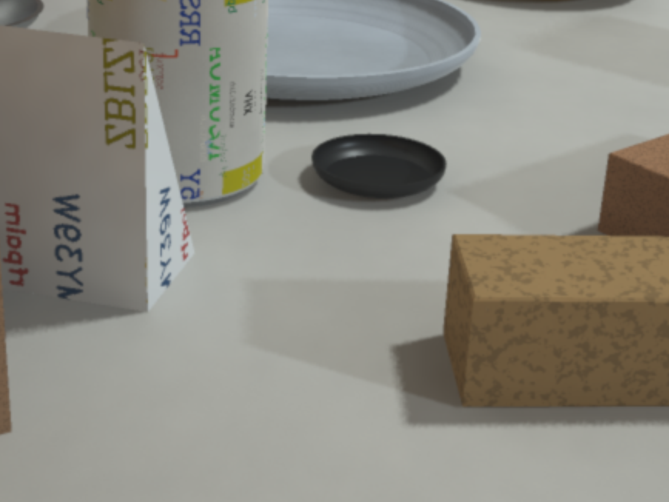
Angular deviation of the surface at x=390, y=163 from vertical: 89 deg
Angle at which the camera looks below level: 27 deg
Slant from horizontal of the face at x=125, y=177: 90 deg
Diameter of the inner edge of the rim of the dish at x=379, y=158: 0.052 m
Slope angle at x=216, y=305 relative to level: 0 deg
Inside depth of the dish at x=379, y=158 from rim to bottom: 0.007 m
